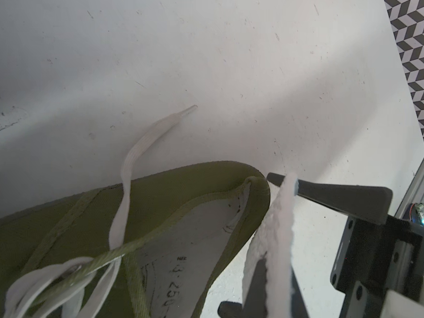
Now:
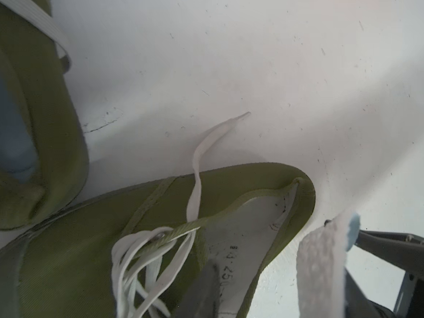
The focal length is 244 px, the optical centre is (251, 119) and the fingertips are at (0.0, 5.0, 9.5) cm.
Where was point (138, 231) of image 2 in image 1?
[45, 265]
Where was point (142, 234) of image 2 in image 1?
[49, 270]
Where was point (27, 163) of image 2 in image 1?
out of view
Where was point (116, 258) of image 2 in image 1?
[10, 306]
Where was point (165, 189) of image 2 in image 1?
[85, 206]
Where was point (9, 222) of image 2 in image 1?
out of view
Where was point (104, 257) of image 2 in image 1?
out of view
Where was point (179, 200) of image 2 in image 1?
[103, 219]
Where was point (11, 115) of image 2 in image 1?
out of view
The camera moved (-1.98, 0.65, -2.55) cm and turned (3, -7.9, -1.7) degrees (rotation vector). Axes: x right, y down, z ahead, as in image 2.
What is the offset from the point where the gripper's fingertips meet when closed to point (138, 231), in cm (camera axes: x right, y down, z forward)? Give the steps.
Match in image 1: (45, 265)
Lens distortion: small
With the camera's turn undone = (45, 265) rotated by (-3, 7.9, 1.7) degrees = (88, 262)
Shift in x = 88 − 138 = -50 px
Pixels from centre = 88 − 251 = -163 px
Depth = (focal length × move right − pixels from centre × move ahead) ÷ shift = (244 × (-1.98) − (-163) × (-2.55)) ÷ (-50) = (-483.12 − 415.65) ÷ (-50) = -898.77 ÷ (-50) = 18.0 cm
Right of the camera ≈ -8.4 cm
Down from the camera ≈ 7.7 cm
Offset = (right, down, depth) − fingertips = (-8.4, 7.7, 18.0) − (0.0, 5.0, 9.5) = (-8.4, 2.7, 8.5) cm
If I closed now, would that point be between the fingertips? no
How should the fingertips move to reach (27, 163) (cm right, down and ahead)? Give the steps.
Match in image 1: out of view, so can't triangulate
Depth ≈ 15.1 cm
Right of the camera ≈ -14.0 cm
Down from the camera ≈ 2.6 cm
Offset = (right, down, depth) − fingertips = (-14.0, 2.6, 15.1) − (0.0, 5.0, 9.5) = (-14.0, -2.4, 5.6) cm
If I closed now, would that point be between the fingertips? no
